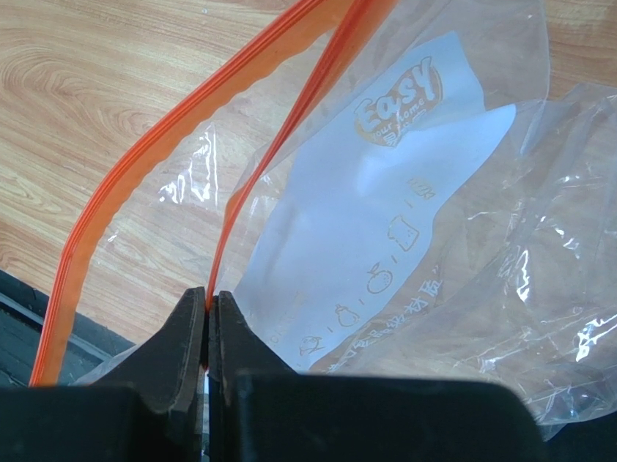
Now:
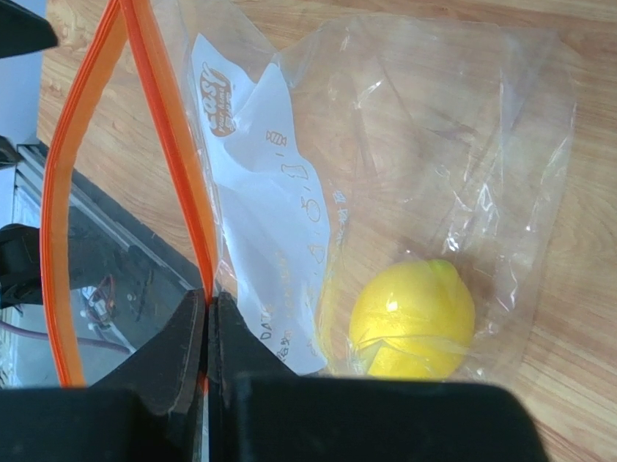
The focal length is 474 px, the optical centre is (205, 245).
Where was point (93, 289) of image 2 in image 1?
out of view
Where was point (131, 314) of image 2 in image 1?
out of view
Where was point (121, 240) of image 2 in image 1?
out of view
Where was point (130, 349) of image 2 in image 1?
out of view
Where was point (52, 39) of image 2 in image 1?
out of view
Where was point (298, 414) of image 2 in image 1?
on the gripper
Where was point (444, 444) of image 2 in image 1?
on the gripper
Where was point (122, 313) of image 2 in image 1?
out of view
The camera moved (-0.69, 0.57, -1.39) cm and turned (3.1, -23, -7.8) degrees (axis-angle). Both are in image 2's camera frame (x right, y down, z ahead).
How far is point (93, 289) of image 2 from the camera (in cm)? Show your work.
In image 1: out of view, so can't triangulate
Depth by eye ≈ 64.9 cm
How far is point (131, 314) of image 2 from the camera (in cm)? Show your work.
In image 1: out of view, so can't triangulate
Depth by eye ≈ 58.9 cm
